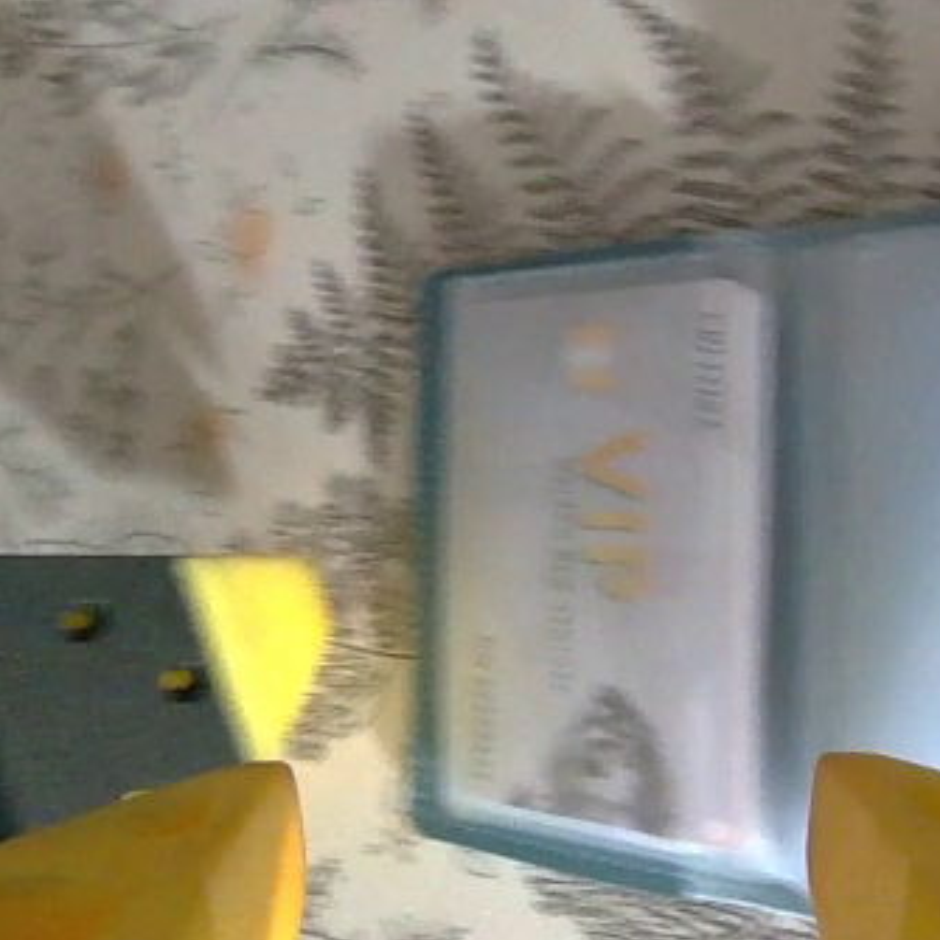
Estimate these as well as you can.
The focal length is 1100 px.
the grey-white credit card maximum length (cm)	8.9
